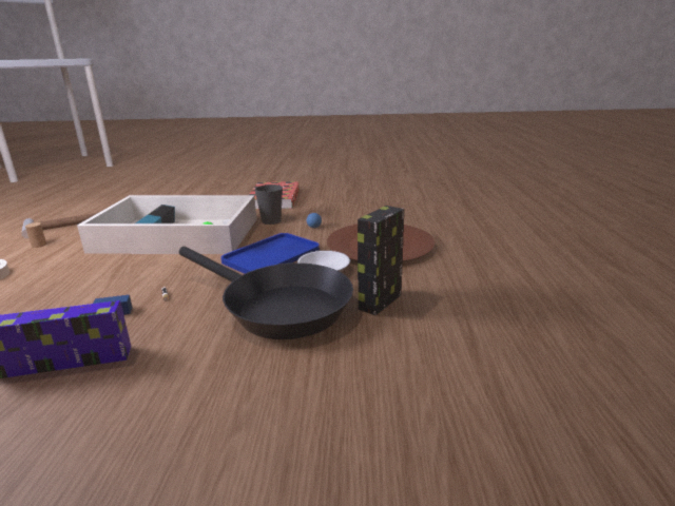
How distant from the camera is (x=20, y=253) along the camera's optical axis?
1.153 meters

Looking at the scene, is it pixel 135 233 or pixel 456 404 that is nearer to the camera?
pixel 456 404

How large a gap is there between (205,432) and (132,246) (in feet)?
2.254

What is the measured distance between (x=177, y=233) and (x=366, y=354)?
613mm

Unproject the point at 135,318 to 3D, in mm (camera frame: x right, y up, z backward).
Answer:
(-377, -123, -846)

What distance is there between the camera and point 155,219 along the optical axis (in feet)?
3.983

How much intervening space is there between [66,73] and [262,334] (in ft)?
6.950

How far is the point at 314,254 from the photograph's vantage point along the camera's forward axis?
1.050 metres

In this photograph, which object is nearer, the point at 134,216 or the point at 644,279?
the point at 644,279

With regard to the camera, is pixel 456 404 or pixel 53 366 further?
pixel 53 366

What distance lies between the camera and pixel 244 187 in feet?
5.592

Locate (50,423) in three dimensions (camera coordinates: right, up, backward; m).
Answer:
(-0.383, -0.227, -0.604)

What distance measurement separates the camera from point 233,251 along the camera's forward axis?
1.098 meters

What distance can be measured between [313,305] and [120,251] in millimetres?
572

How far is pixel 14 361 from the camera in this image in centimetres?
68.7

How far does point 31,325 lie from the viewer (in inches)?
26.44

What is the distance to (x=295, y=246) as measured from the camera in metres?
1.147
